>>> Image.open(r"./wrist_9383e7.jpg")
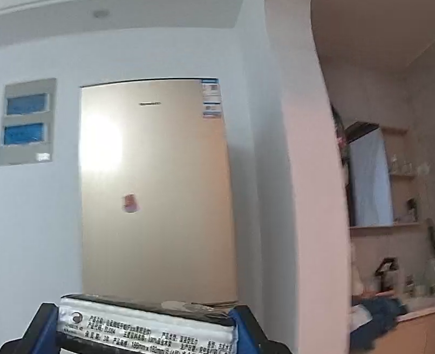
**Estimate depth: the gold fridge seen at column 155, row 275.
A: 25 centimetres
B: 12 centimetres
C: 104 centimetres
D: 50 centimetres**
C

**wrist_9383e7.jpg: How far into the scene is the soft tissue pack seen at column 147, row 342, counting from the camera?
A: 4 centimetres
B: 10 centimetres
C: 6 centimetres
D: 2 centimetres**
B

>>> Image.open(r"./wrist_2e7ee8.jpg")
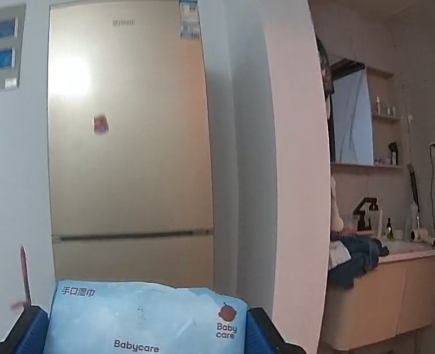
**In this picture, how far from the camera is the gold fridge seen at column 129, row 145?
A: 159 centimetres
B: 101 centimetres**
B

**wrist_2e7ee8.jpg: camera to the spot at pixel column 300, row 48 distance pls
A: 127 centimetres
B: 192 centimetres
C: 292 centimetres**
A

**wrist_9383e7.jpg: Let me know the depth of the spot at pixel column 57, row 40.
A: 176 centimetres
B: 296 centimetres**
A

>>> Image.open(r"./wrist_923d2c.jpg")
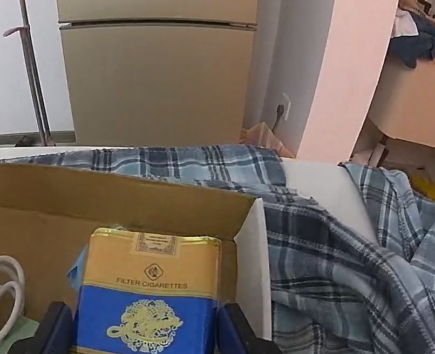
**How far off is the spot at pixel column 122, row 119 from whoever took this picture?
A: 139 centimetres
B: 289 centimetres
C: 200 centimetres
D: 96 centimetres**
D

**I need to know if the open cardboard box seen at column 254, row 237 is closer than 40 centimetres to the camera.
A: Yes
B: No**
A

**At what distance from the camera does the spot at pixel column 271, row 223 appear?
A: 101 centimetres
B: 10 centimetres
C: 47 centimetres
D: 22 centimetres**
D

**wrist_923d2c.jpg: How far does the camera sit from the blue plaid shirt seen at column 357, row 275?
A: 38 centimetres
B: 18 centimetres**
B

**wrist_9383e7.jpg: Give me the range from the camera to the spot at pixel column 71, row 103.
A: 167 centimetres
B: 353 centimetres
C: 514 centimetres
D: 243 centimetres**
A

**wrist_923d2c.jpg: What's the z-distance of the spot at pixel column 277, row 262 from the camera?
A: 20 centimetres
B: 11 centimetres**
A

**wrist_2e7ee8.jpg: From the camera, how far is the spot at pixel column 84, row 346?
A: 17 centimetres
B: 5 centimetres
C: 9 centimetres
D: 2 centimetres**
C

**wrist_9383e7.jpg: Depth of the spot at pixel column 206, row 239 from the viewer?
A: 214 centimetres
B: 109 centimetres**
B

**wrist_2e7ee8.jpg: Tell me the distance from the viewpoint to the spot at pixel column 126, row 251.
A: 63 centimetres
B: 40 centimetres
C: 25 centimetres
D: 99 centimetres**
D

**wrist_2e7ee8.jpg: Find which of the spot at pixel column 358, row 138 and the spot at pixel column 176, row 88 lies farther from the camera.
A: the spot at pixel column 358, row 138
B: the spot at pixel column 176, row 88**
A

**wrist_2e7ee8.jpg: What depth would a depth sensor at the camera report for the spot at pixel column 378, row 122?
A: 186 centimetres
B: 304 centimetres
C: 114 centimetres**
A

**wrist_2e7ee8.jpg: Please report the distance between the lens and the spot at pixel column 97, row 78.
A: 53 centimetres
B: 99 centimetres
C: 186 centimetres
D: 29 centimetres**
B

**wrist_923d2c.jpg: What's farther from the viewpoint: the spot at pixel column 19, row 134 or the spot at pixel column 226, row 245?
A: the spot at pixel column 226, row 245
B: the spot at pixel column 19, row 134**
B

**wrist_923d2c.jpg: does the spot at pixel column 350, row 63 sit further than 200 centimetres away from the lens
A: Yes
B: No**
B

